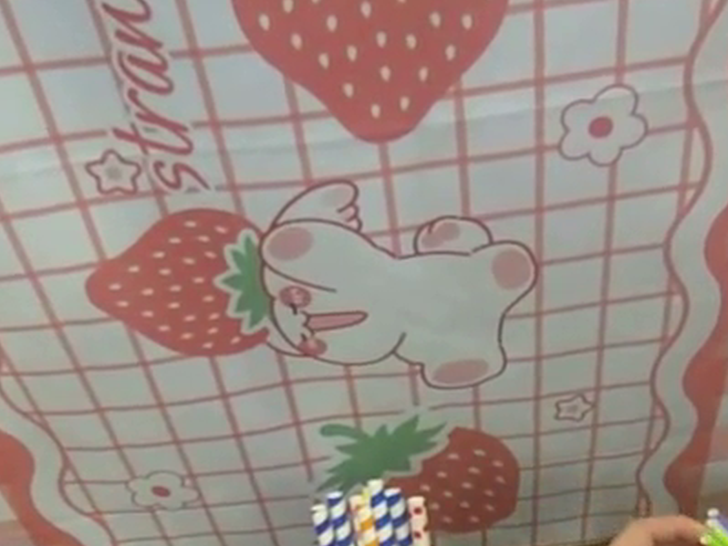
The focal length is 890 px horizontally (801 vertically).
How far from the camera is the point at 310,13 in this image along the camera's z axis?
41.5 cm

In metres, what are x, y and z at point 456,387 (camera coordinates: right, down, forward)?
(0.060, 0.081, 0.563)

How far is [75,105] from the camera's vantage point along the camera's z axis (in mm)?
447

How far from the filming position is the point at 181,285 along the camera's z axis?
0.51m

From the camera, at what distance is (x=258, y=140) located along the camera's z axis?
1.487 ft

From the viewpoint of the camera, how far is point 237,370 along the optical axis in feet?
1.80

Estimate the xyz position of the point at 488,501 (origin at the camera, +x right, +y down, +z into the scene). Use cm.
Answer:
(9.3, 19.0, 64.7)

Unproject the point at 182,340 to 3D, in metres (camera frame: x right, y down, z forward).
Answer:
(-0.108, 0.045, 0.528)

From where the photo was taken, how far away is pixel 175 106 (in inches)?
17.51

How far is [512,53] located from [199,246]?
0.20 m

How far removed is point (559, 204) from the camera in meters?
0.49

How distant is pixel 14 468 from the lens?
58.4 centimetres

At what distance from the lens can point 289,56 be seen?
1.399 feet
